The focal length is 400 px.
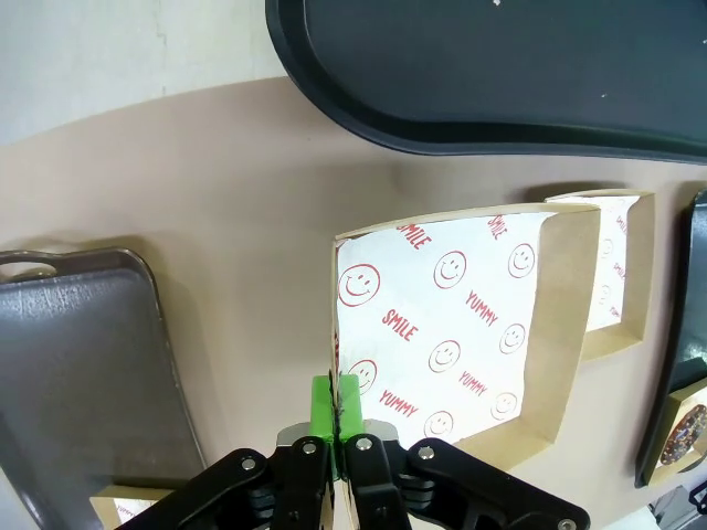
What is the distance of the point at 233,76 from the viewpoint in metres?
0.260

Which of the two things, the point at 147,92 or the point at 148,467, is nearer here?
the point at 147,92

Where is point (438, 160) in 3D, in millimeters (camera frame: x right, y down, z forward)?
(69, -84, 288)

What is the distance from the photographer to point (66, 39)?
23.5cm

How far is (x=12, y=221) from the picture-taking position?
263 millimetres

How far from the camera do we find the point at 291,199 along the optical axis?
28.5 centimetres

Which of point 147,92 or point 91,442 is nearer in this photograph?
point 147,92

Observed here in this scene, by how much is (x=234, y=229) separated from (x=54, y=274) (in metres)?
0.166

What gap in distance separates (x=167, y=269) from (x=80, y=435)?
20.3 centimetres

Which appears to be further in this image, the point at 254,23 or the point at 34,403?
the point at 34,403

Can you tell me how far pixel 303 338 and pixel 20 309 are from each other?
0.870 ft

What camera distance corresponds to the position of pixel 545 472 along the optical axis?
375mm

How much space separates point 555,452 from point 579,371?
3.97 inches

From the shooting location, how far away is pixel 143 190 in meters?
0.272

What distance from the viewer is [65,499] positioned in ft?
1.068

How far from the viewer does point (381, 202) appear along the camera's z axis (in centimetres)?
29.1

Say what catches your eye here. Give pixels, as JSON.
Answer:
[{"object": "black tray", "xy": [497, 78]}, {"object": "empty cardboard box", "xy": [455, 331]}]

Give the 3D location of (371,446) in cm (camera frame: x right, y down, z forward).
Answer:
(0.7, 4.7, 10.1)
